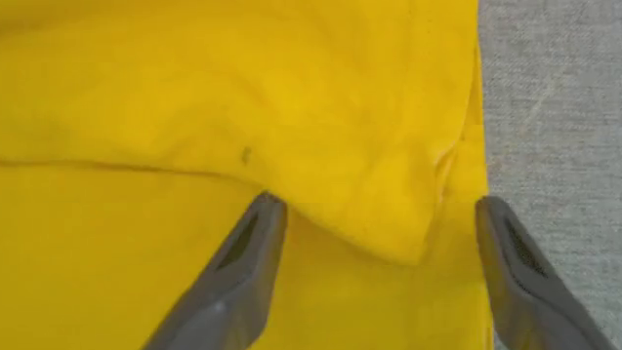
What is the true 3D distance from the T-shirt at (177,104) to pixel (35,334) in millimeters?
72
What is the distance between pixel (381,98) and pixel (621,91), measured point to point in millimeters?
62
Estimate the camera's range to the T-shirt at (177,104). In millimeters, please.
134
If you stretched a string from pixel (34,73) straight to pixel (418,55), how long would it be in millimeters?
112
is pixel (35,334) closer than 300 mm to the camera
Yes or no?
yes
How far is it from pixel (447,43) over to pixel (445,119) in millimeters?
21
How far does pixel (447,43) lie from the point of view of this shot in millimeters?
124
